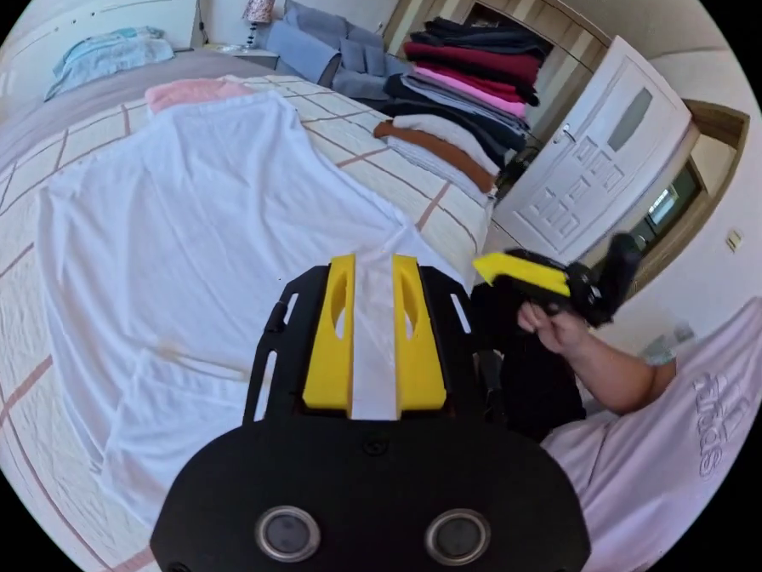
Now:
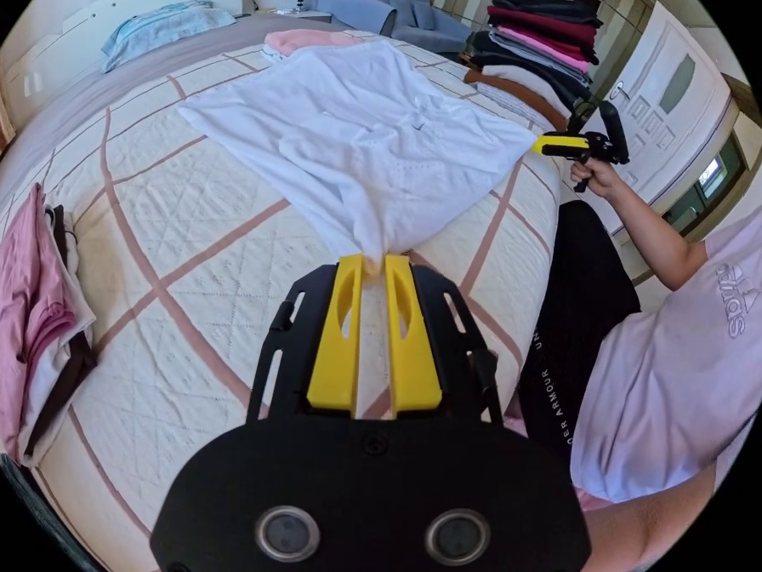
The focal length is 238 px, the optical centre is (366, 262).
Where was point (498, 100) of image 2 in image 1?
[410, 156]
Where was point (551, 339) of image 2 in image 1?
hidden
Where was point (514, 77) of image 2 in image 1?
[430, 129]
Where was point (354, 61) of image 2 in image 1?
[217, 123]
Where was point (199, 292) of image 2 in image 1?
out of view
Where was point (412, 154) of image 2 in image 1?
[209, 275]
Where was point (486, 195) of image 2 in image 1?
hidden
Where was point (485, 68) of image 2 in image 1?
[396, 119]
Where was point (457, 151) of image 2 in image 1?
[287, 259]
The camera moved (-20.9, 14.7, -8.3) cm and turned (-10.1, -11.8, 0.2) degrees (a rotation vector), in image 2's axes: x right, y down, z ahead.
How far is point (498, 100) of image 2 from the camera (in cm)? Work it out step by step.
Same point in image 1: (410, 156)
Lens distortion: too large to triangulate
Estimated depth ≈ 66.2 cm
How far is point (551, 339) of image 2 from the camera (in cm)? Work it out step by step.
Same point in image 1: hidden, so can't triangulate
Estimated depth ≈ 42.4 cm
